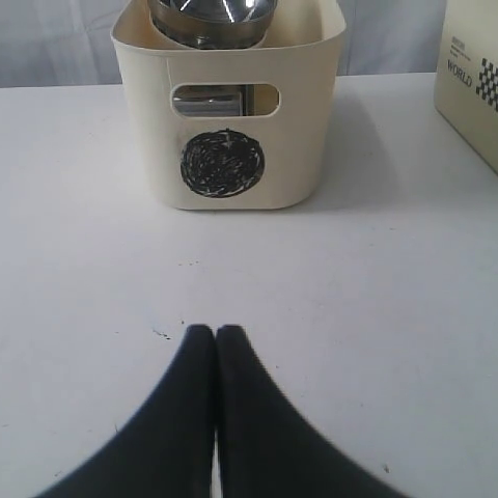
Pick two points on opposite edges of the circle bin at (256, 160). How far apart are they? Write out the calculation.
Physical size ≈ 15.7 cm
Edges: (128, 104), (331, 104)
Size in pixels = 331 - 128 = 203 px
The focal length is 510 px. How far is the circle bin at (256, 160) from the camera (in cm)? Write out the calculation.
Depth = focal length × physical size / size in pixels = 510 × 15.7 / 203 = 39.4 cm
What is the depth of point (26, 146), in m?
0.563
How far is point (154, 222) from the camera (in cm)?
43.6
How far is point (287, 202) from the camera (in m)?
0.439
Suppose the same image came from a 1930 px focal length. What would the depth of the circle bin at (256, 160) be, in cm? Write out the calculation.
Depth = focal length × physical size / size in pixels = 1930 × 15.7 / 203 = 149.3 cm
